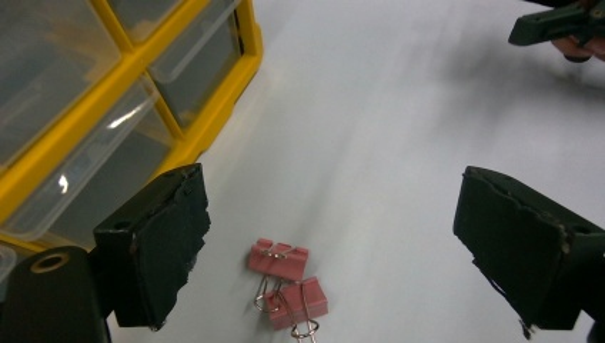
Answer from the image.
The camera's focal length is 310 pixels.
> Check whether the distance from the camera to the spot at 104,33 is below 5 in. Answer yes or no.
No.
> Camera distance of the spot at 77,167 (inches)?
6.8 in.
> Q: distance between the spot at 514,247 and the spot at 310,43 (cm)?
34.7 cm.
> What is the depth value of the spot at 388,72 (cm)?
34.9 cm.
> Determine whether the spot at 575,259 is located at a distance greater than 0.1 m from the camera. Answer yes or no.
No.
